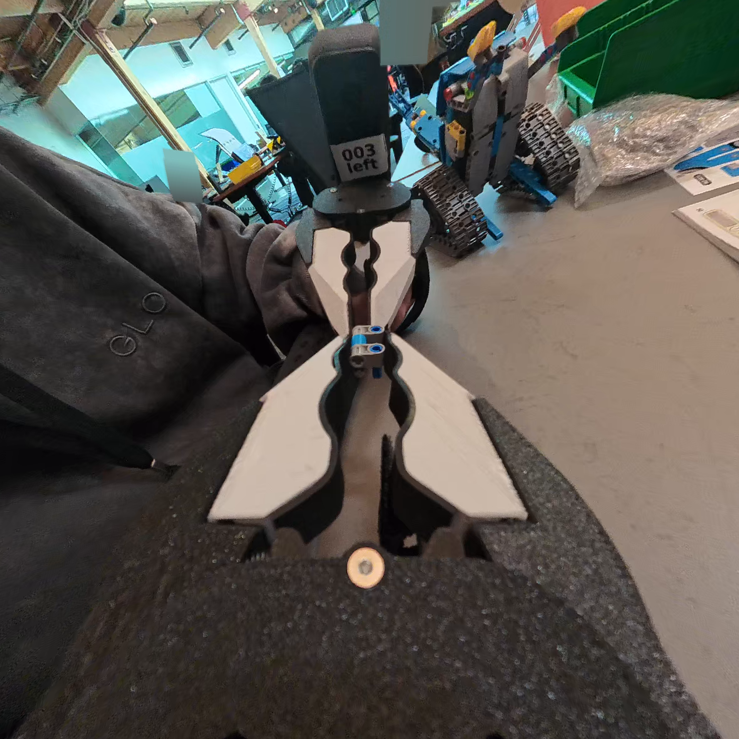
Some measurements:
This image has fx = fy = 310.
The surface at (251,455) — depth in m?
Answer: Around 0.076 metres
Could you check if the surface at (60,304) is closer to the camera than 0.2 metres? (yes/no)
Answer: No
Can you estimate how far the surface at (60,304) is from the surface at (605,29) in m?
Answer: Around 0.738 metres
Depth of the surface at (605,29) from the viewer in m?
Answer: Around 0.424 metres
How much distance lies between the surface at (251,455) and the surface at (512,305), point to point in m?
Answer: Around 0.259 metres
